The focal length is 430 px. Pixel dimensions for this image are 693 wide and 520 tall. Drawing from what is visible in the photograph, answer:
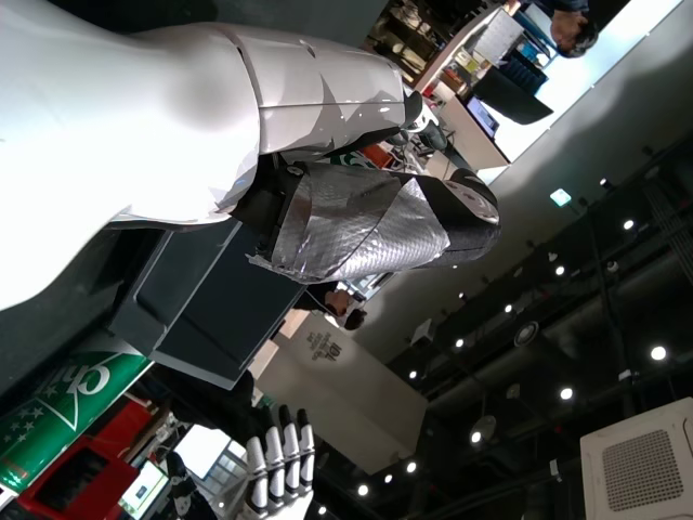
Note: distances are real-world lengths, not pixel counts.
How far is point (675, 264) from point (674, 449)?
8.063 feet

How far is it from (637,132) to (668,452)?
4520 mm

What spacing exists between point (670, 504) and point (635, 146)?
4794 mm

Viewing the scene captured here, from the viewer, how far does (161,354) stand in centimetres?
28.5

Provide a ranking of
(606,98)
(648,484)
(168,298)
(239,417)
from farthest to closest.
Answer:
(606,98) → (648,484) → (239,417) → (168,298)

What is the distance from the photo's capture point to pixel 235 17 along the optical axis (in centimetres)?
27.1

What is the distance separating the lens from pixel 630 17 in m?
5.402

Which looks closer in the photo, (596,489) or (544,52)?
(596,489)

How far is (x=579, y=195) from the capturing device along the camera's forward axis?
20.542 feet

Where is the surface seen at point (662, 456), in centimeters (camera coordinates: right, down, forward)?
(208.8, 133.6, 289.1)

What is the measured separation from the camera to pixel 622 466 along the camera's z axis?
308.5cm

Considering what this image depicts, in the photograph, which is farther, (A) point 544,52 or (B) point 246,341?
(A) point 544,52

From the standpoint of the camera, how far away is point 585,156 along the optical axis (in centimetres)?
606.9

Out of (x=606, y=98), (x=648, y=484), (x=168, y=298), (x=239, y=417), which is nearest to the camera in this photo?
(x=168, y=298)

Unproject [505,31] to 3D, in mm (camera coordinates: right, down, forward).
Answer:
(732, -1123, 2082)

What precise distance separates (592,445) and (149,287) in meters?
4.009

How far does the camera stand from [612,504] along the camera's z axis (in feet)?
9.665

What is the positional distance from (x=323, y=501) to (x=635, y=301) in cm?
521.0

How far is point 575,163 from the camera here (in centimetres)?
613.7

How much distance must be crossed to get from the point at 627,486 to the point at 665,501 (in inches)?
10.34

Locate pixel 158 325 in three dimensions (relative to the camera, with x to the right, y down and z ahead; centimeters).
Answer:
(-12.5, 4.1, 26.9)

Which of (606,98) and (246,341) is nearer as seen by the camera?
(246,341)

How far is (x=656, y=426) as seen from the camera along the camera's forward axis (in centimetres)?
306.9
